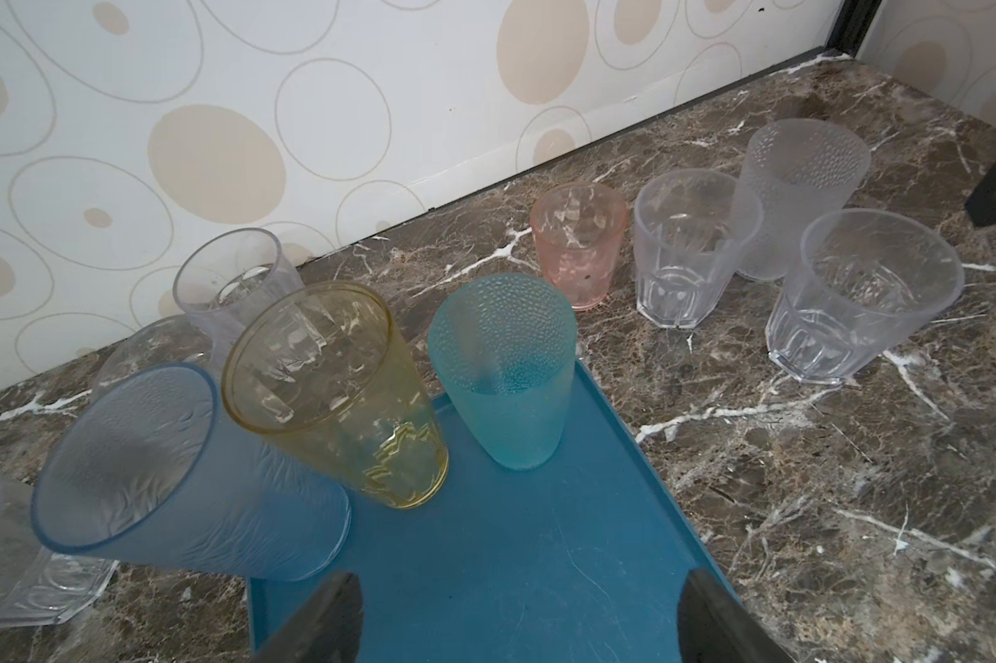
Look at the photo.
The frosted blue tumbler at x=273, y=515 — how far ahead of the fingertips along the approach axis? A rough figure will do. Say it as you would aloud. ten centimetres
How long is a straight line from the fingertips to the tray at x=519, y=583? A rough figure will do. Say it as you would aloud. nineteen centimetres
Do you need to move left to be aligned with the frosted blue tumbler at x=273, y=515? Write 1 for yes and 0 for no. 1
